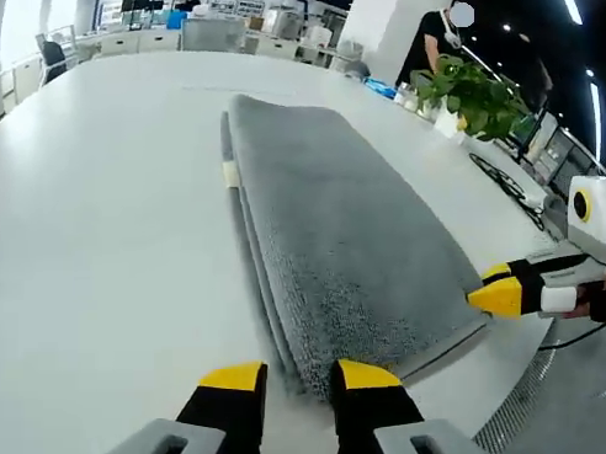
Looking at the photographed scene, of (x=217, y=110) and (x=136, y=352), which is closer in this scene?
(x=136, y=352)

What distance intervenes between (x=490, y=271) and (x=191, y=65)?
2.508 feet

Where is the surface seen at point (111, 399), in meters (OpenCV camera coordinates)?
(-0.097, 0.082, 0.081)

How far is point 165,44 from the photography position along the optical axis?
5.696 ft

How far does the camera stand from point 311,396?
115mm

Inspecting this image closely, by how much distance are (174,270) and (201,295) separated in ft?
0.084

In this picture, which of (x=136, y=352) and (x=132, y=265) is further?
(x=132, y=265)

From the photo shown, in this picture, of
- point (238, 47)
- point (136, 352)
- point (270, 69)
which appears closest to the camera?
point (136, 352)

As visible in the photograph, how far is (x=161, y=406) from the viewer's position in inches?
3.55

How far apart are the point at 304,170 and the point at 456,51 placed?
176.1 cm

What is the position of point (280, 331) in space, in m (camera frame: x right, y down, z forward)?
(-0.012, 0.053, 0.126)

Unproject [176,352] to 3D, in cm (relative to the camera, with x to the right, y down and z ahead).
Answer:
(-6.6, 6.4, 11.3)

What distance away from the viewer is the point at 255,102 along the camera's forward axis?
1.044 feet

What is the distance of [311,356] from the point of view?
114mm

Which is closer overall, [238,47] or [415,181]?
[415,181]

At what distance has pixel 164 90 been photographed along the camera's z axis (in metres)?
0.378

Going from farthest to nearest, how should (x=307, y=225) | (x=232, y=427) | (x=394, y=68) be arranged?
(x=394, y=68) > (x=307, y=225) > (x=232, y=427)

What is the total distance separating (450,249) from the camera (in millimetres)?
214

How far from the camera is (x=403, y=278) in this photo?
17.1 cm

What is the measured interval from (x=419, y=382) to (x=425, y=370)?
0.034 feet

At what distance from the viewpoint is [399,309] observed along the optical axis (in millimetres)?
151

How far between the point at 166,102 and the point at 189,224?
0.282 m

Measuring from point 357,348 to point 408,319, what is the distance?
0.044 meters
